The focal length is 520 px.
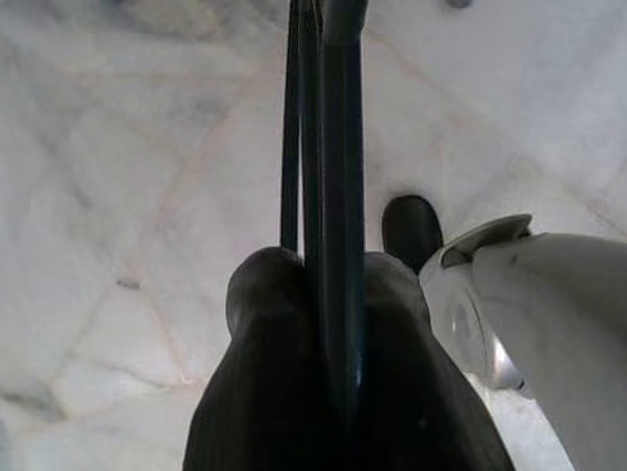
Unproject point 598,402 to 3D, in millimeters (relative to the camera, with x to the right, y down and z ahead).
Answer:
(95, 56, 176)

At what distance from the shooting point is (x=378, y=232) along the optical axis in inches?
24.99

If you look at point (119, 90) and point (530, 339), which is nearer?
point (530, 339)

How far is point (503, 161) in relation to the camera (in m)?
0.615

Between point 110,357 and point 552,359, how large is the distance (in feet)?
2.012

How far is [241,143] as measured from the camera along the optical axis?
0.624m

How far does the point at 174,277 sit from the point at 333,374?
62.2cm

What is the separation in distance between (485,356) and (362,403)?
26.3 cm

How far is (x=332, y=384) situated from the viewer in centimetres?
6.3

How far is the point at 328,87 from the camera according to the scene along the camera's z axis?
6.7 centimetres

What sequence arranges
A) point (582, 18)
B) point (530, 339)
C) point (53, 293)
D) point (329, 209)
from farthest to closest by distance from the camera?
point (53, 293) → point (582, 18) → point (530, 339) → point (329, 209)

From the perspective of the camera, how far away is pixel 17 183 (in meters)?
0.651

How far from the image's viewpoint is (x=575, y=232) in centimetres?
62.8

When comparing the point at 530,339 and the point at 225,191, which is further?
the point at 225,191

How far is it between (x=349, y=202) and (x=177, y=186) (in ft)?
1.967

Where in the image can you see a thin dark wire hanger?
(317, 105)

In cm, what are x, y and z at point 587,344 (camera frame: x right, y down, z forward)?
(9.6, 3.9, 18.5)

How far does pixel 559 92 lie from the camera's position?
0.602 m
